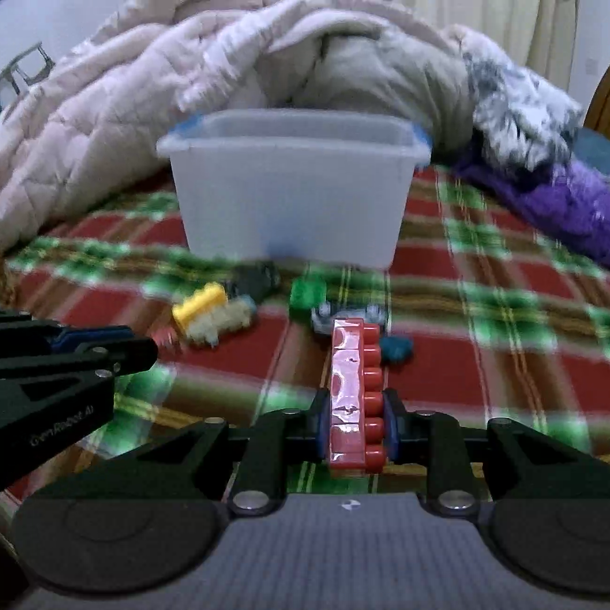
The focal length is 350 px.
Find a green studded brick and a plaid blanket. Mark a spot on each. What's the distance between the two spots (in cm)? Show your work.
Green studded brick: at (307, 293), depth ≈ 29.8 cm
Plaid blanket: at (609, 365), depth ≈ 27.8 cm
Difference across the image ≈ 30.1 cm
Depth difference = 29.8 - 27.8 = 2.0 cm
Straight-line distance = √(difference across the image² + depth difference²) = √(30.1² + 2.0²) = 30.2 cm
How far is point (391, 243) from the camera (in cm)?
35.5
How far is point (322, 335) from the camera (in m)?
0.29
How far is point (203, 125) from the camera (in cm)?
35.4
